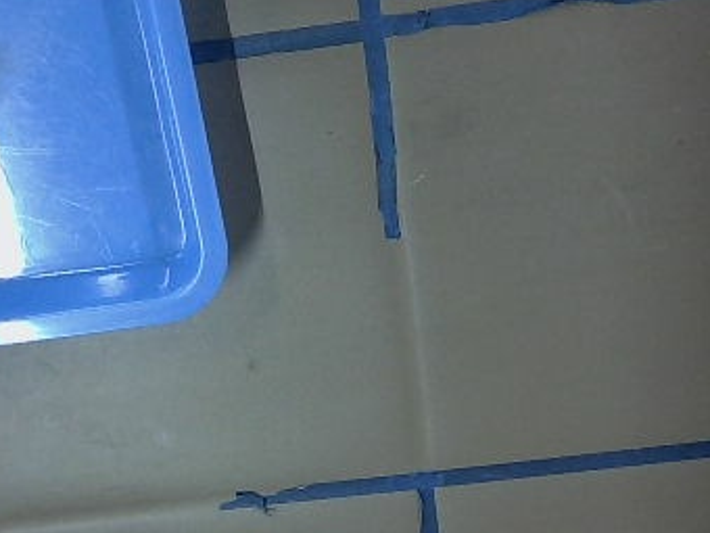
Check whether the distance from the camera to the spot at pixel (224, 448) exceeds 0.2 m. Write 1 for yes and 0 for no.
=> 1
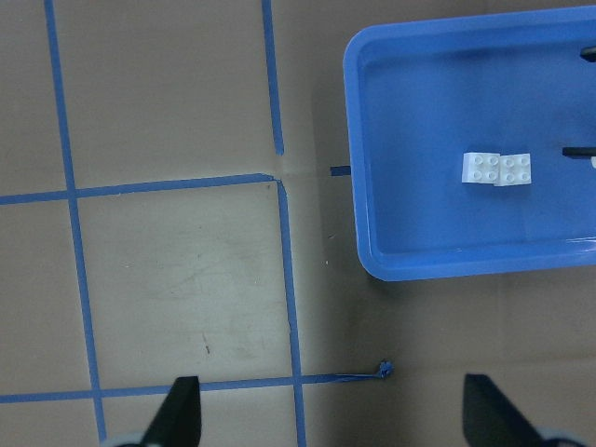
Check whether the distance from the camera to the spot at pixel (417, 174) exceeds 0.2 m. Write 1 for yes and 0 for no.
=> 1
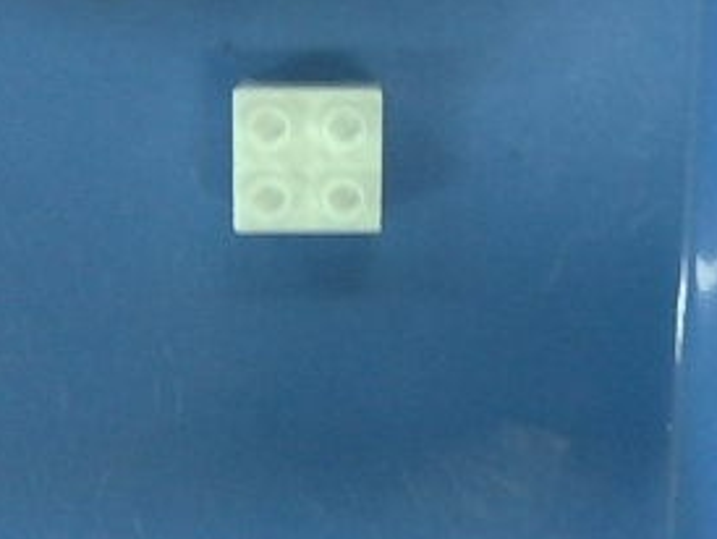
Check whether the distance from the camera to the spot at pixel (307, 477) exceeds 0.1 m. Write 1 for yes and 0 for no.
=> 1
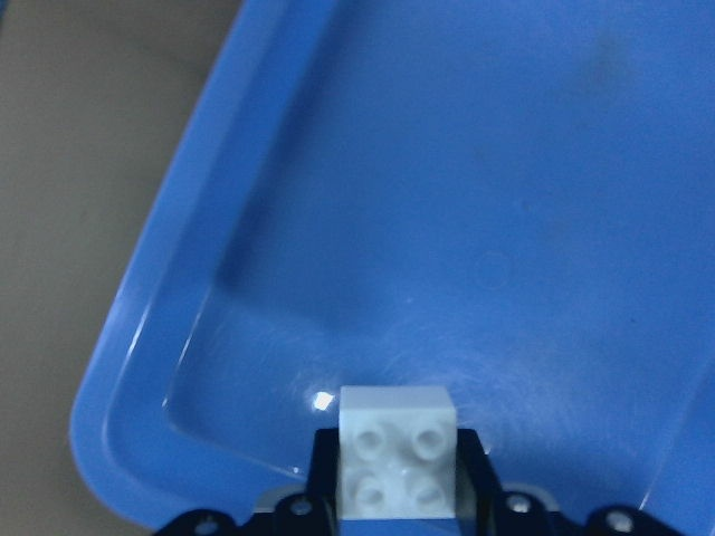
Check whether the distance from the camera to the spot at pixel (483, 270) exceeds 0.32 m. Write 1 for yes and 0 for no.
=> 0
